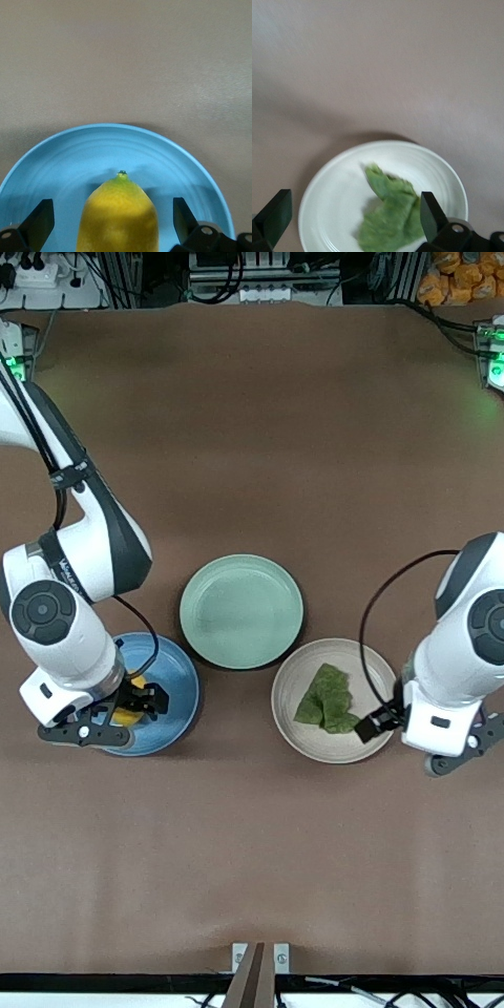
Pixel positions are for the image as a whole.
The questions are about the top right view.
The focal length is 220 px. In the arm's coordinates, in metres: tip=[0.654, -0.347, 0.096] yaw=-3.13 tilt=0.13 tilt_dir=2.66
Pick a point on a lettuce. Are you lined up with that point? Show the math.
Lettuce: at (391, 217)
Where the gripper would land: (352, 163)
Offset right in the image ≈ 0.044 m
Offset up in the image ≈ -0.073 m
Image right, in the arm's axes = (cos(yaw), sin(yaw)) = (cos(-3.13), sin(-3.13)) = (-1.000, -0.012)
Image up, in the arm's axes = (-sin(yaw), cos(yaw)) = (0.012, -1.000)
Move = offset right × image right + offset up × image up = 0.044 × (-1.000, -0.012) + (-0.073) × (0.012, -1.000) = (-0.045, 0.072) m
Target = tip + move = (0.654, -0.347) + (-0.045, 0.072) = (0.609, -0.275) m
Length of the move = √((-0.045)² + 0.072²) = 0.085 m
Lined up (within 0.02 m)? 0.085 ≥ 0.02, so no
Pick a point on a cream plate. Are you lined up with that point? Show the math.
Cream plate: at (324, 196)
Where the gripper would land: (352, 163)
Offset right in the image ≈ -0.033 m
Offset up in the image ≈ -0.039 m
Image right, in the arm's axes = (cos(yaw), sin(yaw)) = (cos(-3.13), sin(-3.13)) = (-1.000, -0.012)
Image up, in the arm's axes = (-sin(yaw), cos(yaw)) = (0.012, -1.000)
Move = offset right × image right + offset up × image up = -0.033 × (-1.000, -0.012) + (-0.039) × (0.012, -1.000) = (0.033, 0.039) m
Target = tip + move = (0.654, -0.347) + (0.033, 0.039) = (0.687, -0.308) m
Length of the move = √(0.033² + 0.039²) = 0.051 m
Lined up (within 0.02 m)? 0.051 ≥ 0.02, so no
